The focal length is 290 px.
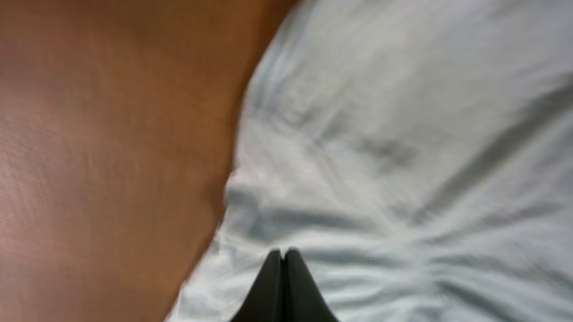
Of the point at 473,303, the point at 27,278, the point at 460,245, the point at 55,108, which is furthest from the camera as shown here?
the point at 473,303

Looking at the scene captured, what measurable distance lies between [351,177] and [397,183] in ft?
0.106

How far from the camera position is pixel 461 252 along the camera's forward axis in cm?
21.5

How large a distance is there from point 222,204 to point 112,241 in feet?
0.216

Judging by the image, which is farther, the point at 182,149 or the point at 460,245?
the point at 460,245

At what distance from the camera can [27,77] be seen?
135 mm

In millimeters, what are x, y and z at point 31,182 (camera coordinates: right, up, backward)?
(-132, -10, -148)

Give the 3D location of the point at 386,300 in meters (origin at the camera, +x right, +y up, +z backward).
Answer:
(0.074, -0.104, -0.215)

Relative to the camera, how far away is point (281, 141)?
0.526ft

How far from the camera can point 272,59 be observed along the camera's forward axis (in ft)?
0.488

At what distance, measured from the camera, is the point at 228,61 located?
0.149m

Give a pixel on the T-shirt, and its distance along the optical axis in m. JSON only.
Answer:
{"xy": [404, 134], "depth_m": 0.176}

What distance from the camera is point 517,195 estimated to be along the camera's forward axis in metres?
0.209

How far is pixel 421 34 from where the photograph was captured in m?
0.162

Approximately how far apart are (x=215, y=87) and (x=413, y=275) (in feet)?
0.609

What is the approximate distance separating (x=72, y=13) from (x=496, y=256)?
311mm

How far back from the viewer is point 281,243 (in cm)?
18.4

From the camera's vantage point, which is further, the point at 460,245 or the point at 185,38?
the point at 460,245
